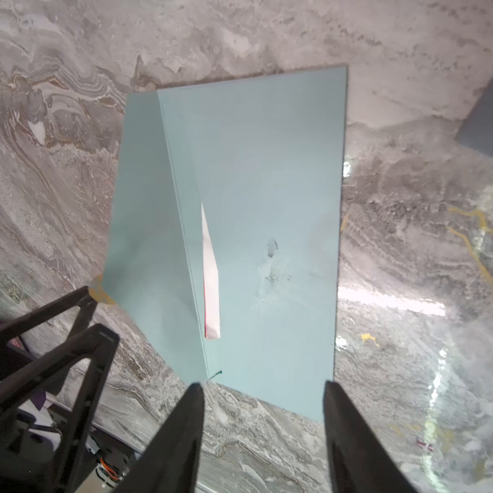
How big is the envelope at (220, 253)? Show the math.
Real size ≈ 22.6 cm
Endpoints: (215, 381), (229, 81)
Size in the image = √((229 − 215)² + (381 − 81)²) = 300 px
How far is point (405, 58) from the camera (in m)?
0.115
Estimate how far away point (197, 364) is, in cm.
25.6
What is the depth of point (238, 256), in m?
0.190
